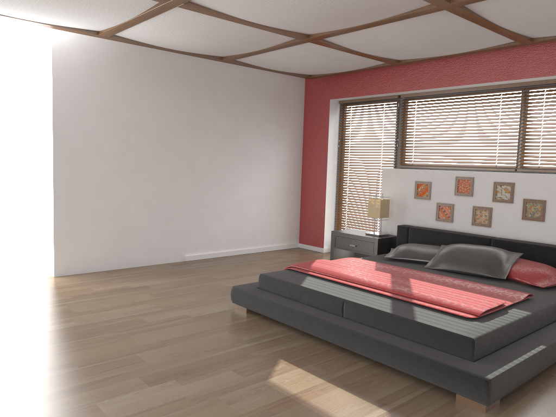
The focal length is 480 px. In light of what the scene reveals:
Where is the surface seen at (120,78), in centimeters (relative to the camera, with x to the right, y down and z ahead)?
(-167, -138, 511)

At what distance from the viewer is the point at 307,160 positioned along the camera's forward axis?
22.6ft

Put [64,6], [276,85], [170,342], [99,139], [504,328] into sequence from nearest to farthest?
[504,328], [170,342], [64,6], [99,139], [276,85]

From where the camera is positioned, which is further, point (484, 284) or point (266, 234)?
point (266, 234)

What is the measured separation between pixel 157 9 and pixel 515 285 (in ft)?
11.6

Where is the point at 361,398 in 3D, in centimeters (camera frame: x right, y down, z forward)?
(44, 100, 253)

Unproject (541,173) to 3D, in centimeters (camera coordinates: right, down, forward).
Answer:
(258, -34, 473)

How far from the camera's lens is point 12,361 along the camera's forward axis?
283 cm

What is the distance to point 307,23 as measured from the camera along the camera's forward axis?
3832 mm

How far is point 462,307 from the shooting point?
9.95 feet

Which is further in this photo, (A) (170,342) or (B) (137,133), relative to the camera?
(B) (137,133)

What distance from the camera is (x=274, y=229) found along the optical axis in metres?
6.74

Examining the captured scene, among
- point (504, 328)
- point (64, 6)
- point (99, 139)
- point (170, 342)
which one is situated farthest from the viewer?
point (99, 139)

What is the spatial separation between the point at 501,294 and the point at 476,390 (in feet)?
3.99

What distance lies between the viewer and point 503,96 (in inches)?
197

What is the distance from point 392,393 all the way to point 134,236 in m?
3.63

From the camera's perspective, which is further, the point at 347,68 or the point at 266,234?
the point at 266,234

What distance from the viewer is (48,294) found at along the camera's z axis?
4.23 metres

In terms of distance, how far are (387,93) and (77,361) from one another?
451cm

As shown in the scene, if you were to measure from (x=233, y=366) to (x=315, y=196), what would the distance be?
4143 mm

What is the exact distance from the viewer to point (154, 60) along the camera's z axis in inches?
210

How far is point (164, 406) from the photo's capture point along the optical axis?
93.6 inches

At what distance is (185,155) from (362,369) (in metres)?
3.62
